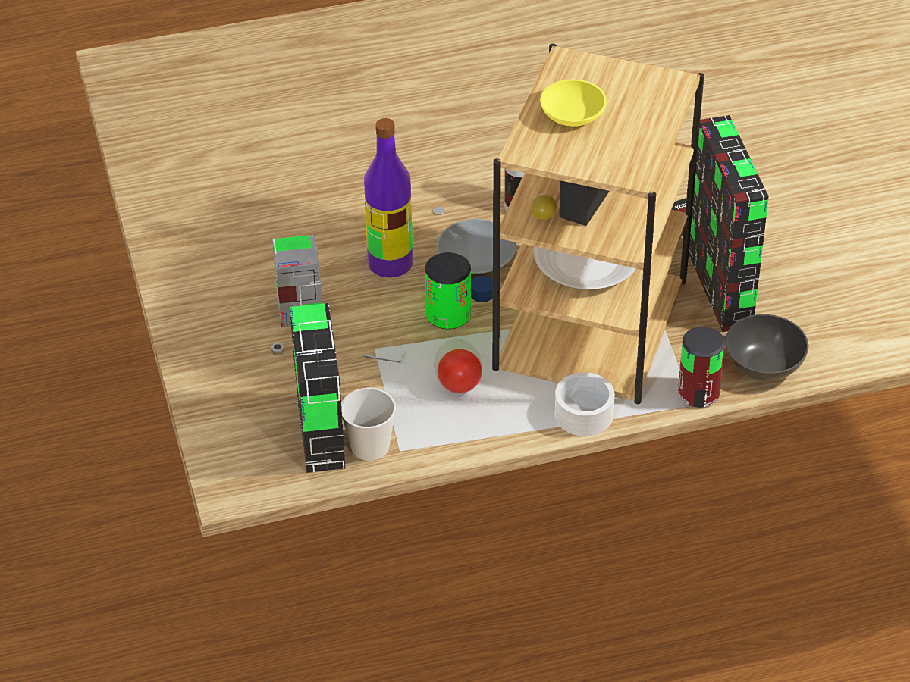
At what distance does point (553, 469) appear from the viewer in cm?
481.6

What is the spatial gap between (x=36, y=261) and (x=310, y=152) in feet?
4.470

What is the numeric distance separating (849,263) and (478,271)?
2.037 ft

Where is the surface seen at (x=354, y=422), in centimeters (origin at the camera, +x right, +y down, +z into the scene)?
(-15.6, 12.6, 360.6)

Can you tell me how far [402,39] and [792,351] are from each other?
1.048 m

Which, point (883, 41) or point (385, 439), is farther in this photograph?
point (883, 41)

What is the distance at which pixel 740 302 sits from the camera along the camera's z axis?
3.743 m

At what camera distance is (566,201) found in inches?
138.18

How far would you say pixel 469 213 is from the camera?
399.1 cm

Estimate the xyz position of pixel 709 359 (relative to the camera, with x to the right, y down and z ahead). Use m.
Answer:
(0.392, 0.029, 3.585)

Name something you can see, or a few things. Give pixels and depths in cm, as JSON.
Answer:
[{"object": "can", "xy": [701, 367], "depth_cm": 359.7}]

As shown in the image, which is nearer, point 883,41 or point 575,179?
point 575,179

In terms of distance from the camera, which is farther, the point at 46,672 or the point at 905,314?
the point at 46,672

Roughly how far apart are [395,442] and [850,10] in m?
1.373

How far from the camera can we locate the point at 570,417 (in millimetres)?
3606

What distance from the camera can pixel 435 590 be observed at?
459.5 centimetres

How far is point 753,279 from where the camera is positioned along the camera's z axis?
3.713m

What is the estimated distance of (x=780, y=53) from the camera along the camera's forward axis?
429.0cm
